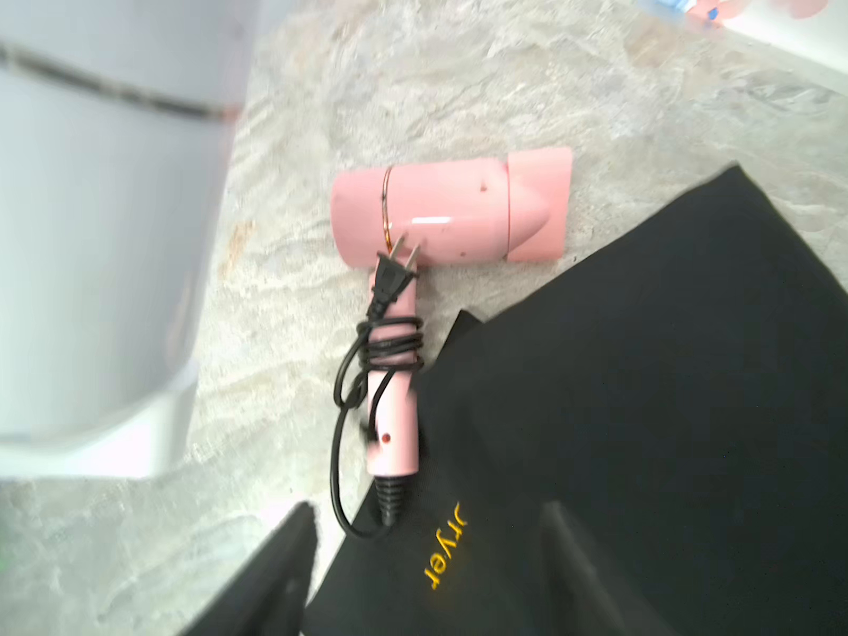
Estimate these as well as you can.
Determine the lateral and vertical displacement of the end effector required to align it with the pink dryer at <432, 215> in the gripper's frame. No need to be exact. 0 centimetres left and 5 centimetres up
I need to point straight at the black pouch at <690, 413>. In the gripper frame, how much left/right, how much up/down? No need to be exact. 14 centimetres right and 5 centimetres down
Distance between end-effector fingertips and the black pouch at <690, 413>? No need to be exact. 18 centimetres
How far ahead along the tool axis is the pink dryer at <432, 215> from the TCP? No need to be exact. 15 centimetres
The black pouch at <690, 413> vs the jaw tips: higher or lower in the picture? higher
